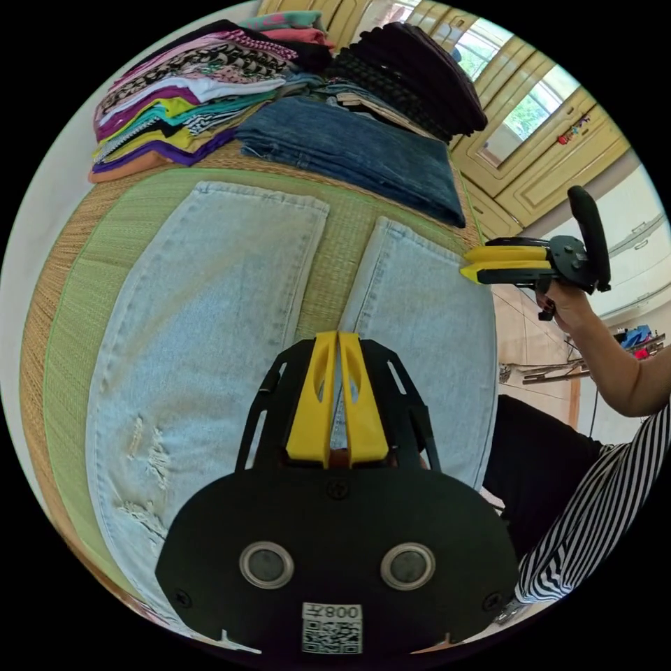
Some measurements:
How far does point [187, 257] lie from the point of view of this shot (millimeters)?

177

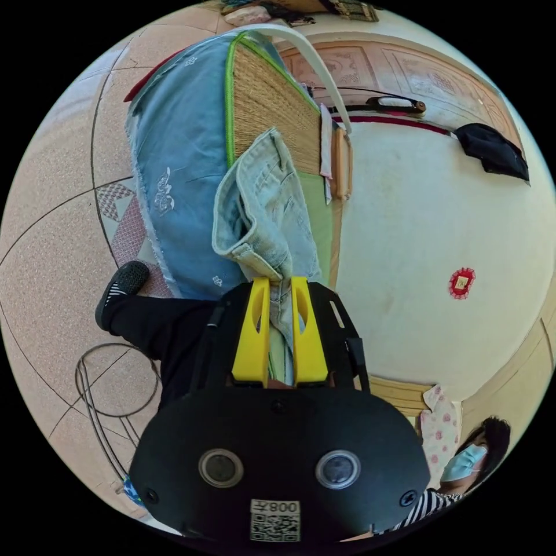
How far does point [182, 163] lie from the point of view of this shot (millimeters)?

196

